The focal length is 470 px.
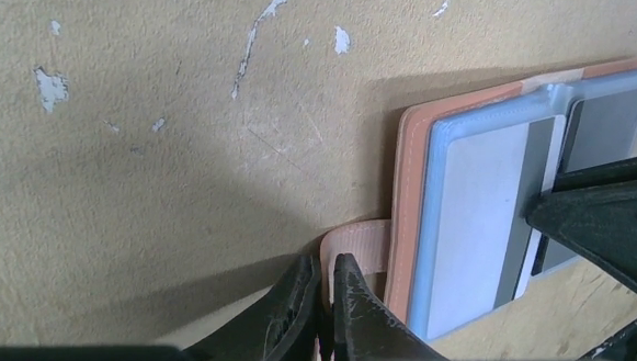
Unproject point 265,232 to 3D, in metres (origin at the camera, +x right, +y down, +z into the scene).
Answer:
(-0.015, 0.015, 0.142)

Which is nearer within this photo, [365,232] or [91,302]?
[91,302]

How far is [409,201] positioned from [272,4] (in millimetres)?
73

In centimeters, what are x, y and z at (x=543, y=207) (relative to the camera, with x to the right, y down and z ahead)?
(8.5, 1.0, 17.2)

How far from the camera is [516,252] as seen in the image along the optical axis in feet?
0.626

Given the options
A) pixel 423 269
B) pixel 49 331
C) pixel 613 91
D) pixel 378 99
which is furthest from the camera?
pixel 613 91

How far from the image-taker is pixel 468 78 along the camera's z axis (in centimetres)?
16.0

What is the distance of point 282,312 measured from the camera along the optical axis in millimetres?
94

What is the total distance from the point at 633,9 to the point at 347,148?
15.1cm

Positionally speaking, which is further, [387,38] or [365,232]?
[365,232]

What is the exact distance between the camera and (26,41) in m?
0.096

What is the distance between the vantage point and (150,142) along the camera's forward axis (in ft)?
0.378

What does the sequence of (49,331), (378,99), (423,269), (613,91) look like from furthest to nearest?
(613,91) > (423,269) > (378,99) > (49,331)

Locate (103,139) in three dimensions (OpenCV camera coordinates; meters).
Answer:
(-0.048, -0.009, 0.110)

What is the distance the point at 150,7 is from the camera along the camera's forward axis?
10.4 centimetres

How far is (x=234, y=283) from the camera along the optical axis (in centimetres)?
14.3

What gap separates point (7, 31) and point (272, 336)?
7.7cm

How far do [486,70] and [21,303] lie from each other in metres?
0.153

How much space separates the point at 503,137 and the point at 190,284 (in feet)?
0.365

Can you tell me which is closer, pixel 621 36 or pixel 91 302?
pixel 91 302

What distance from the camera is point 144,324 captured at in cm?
13.3

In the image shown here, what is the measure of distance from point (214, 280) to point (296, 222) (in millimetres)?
29

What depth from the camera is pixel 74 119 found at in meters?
0.105
